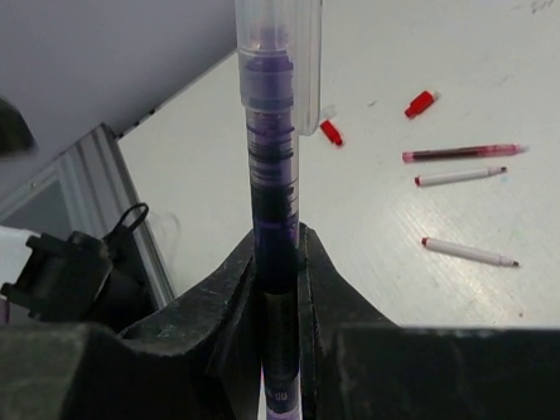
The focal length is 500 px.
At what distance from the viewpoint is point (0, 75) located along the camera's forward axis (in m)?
0.622

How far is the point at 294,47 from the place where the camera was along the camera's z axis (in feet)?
0.260

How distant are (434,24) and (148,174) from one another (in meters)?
0.415

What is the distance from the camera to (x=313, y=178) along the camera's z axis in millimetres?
562

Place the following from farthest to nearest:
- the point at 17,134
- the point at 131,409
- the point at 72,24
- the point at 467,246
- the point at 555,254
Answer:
the point at 72,24 > the point at 467,246 > the point at 555,254 > the point at 17,134 > the point at 131,409

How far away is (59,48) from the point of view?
2.072 ft

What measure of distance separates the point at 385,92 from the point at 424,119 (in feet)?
0.203

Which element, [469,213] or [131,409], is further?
[469,213]

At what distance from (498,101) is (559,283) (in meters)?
0.198

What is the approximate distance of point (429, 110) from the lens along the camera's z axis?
534 millimetres

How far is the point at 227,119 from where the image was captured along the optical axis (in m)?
0.654

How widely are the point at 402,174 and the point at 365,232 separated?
74 millimetres

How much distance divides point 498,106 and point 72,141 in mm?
589

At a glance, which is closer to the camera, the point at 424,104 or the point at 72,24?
the point at 424,104

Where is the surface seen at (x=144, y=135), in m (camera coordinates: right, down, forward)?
(-0.193, -0.107, 0.710)

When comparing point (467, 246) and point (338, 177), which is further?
point (338, 177)

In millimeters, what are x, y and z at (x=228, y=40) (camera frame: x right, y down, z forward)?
(-76, -253, 730)

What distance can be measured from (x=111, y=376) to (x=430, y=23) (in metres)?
0.626

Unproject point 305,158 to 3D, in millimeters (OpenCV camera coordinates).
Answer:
(30, -61, 577)

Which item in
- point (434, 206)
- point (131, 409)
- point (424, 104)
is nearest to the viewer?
point (131, 409)

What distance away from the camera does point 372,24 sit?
61.8 centimetres

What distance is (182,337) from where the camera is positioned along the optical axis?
0.239ft

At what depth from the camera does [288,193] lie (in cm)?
9.6
